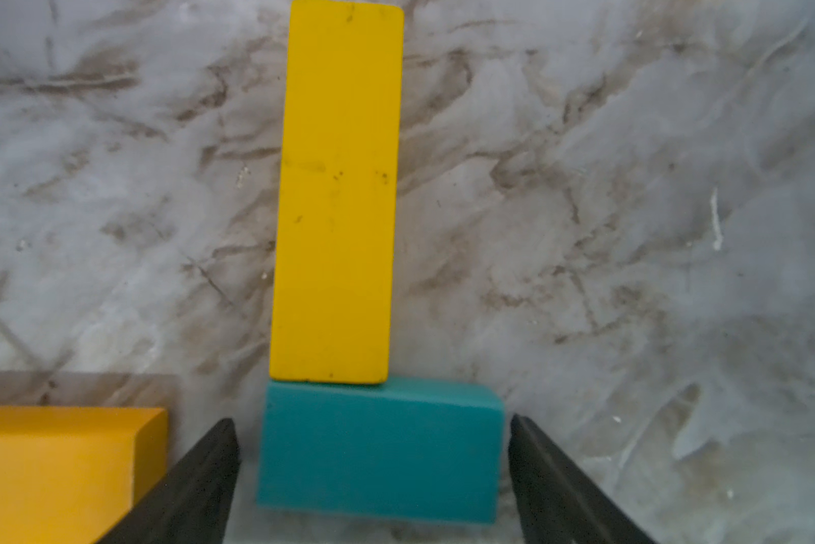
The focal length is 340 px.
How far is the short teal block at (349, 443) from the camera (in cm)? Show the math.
True size ≈ 6.0 cm
Edge pixels: (261, 436), (501, 456)
Size in pixels = sqrt((501 - 261)^2 + (456 - 436)^2) = 241 px
Distance = focal length * true size / size in pixels = 340 * 6.0 / 241 = 8.5 cm
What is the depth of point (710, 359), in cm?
10.4
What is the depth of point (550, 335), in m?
0.103
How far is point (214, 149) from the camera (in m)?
0.100
